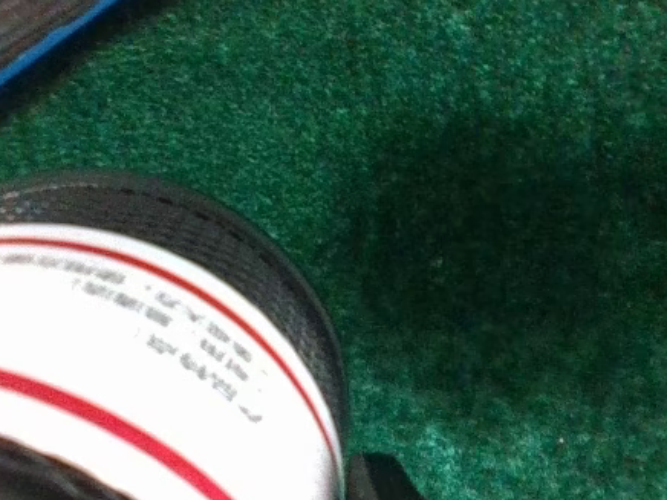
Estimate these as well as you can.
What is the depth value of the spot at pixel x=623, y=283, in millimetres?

251 millimetres

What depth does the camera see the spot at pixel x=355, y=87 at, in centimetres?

24.1 centimetres

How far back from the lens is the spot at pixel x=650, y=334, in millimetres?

255 millimetres

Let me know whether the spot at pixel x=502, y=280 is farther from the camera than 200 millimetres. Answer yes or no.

yes

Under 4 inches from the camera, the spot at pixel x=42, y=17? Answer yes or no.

no

